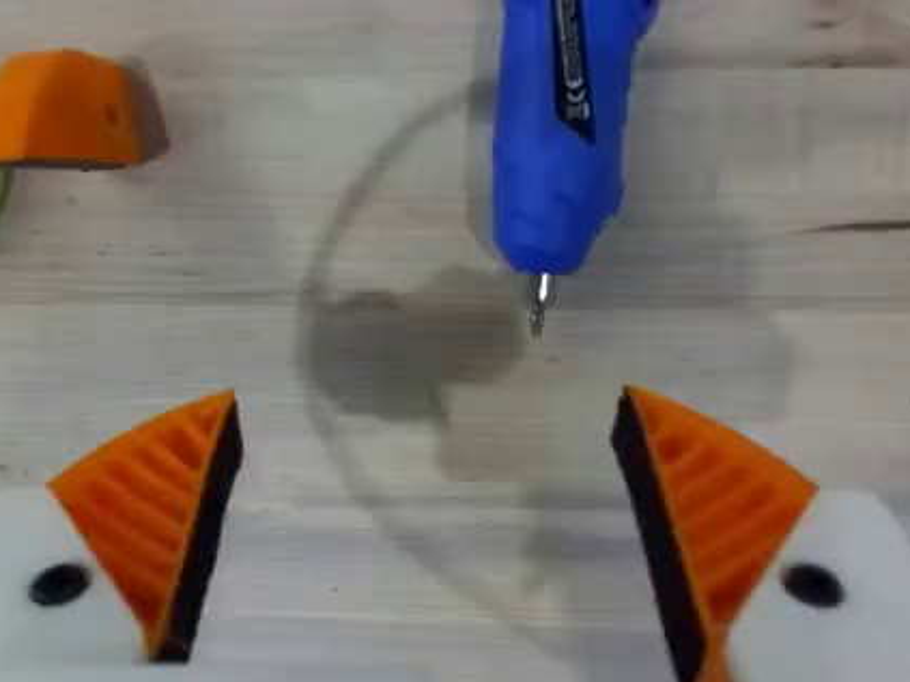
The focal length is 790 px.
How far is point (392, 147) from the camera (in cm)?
31.3
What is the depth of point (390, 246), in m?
0.322
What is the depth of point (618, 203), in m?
0.289
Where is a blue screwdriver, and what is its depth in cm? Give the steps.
Location: (562, 130)
Edges: (492, 158), (621, 168)
Size in pixels = √((621 − 492)² + (168 − 158)²) = 129 px
Physical size ≈ 4.5 cm
Depth = focal length × physical size ÷ size in pixels = 790 × 4.5 ÷ 129 = 27.6 cm
